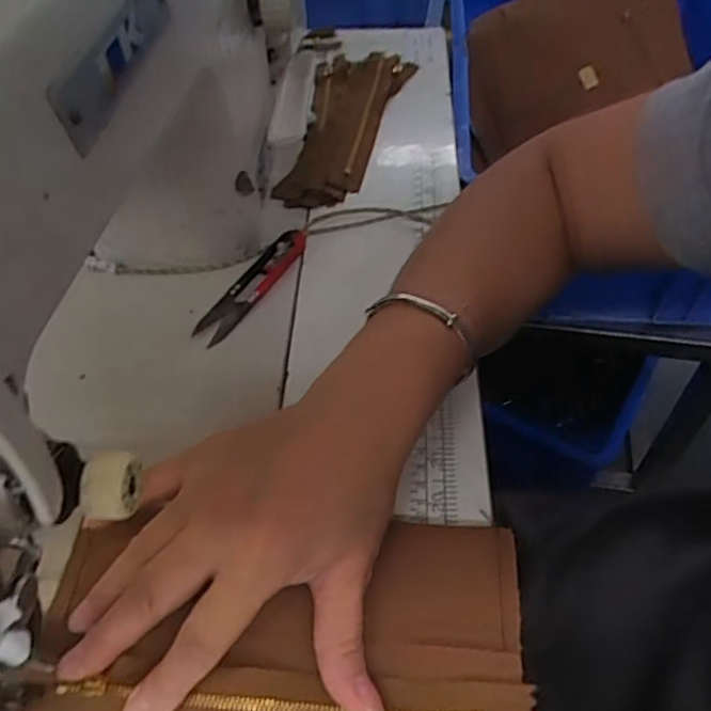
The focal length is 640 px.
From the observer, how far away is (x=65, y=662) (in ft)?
0.889

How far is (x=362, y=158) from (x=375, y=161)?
1.2 cm

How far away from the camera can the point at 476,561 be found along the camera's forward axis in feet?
0.989

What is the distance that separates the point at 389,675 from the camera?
26.9cm

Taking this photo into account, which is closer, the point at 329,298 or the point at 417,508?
the point at 417,508

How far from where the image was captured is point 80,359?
1.261 ft

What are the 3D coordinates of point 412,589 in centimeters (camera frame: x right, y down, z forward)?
(2.6, 10.7, 29.5)

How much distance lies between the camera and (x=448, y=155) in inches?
20.07

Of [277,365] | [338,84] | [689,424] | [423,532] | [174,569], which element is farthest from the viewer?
[689,424]

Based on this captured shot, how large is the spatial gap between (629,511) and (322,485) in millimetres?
308

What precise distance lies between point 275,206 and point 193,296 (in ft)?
0.331

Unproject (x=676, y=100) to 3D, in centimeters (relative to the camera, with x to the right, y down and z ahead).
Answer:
(15.7, -12.5, 31.6)

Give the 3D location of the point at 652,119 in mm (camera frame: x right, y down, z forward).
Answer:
(152, -121, 328)

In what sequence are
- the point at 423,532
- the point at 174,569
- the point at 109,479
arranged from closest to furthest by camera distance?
the point at 109,479, the point at 174,569, the point at 423,532

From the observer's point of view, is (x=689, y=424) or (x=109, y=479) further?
(x=689, y=424)

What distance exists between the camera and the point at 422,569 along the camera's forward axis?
0.301m

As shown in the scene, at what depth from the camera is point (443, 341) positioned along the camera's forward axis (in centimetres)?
31.3

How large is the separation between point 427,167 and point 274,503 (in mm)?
329

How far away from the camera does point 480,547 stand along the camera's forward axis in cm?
30.6

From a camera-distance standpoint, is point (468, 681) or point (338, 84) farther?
point (338, 84)

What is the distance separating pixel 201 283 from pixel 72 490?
24.9 cm

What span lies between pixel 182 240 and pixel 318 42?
321 millimetres

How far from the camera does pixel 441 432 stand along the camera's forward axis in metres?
0.347
